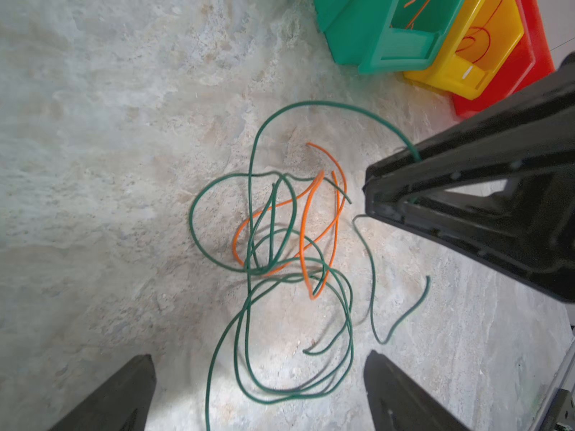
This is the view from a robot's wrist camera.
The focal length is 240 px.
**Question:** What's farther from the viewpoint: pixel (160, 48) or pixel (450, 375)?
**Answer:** pixel (450, 375)

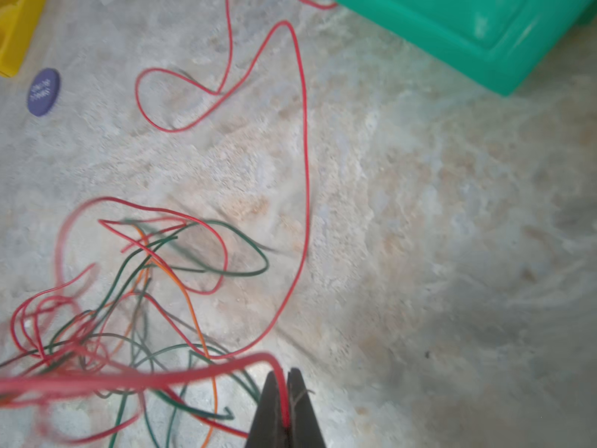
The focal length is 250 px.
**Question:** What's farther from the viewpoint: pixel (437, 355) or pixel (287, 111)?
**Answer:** pixel (287, 111)

